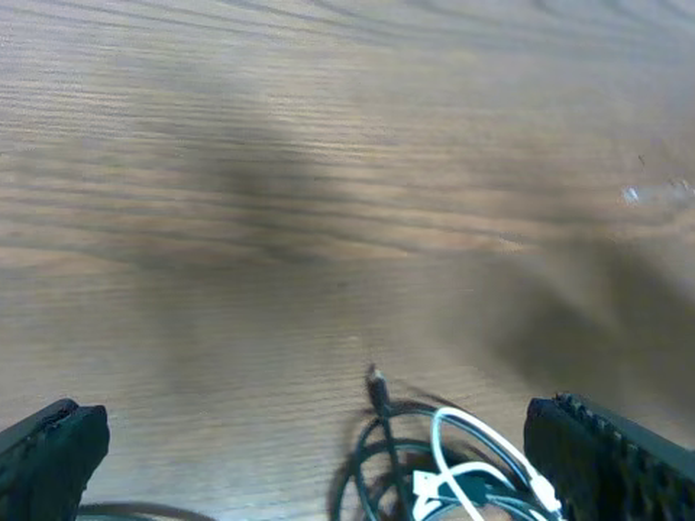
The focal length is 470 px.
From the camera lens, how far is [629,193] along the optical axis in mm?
414

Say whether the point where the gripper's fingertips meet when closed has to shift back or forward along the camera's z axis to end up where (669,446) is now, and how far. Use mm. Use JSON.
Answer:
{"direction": "back", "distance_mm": 25}

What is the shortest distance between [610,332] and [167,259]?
31.8cm

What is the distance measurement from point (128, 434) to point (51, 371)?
0.179 feet

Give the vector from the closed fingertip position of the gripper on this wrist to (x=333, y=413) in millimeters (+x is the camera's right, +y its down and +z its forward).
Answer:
(-2, 57, 185)

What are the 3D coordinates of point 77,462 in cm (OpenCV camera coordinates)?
(-5.3, 4.0, 8.8)

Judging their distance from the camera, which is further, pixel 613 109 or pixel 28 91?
pixel 613 109

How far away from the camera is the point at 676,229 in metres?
0.415

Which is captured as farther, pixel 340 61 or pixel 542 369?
pixel 340 61

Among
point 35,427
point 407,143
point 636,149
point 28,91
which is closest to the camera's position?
point 35,427

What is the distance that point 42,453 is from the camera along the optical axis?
0.075m

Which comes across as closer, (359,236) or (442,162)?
(359,236)

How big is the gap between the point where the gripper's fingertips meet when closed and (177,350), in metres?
0.195

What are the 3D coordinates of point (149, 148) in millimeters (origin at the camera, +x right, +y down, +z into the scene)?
(-132, -75, 306)

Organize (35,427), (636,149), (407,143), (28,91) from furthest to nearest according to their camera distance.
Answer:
(636,149)
(407,143)
(28,91)
(35,427)

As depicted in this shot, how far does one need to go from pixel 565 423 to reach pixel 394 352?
219 millimetres

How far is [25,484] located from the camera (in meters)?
0.071

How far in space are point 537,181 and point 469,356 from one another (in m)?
0.164

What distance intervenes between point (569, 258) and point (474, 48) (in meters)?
0.205

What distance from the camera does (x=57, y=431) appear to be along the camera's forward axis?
80mm

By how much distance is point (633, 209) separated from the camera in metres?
0.409

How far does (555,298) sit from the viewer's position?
13.92 inches

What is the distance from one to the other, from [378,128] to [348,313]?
0.495ft

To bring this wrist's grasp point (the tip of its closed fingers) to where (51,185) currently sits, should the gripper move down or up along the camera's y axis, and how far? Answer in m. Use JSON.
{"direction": "up", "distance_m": 0.080}

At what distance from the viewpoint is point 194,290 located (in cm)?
28.1

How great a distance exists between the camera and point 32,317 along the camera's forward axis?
0.821 feet

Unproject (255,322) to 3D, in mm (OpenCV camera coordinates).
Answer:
(-57, 38, 285)
